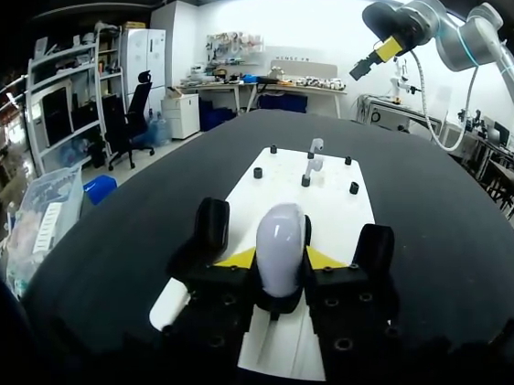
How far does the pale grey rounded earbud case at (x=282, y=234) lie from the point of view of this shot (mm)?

92mm

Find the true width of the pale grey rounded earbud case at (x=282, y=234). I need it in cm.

2.4cm

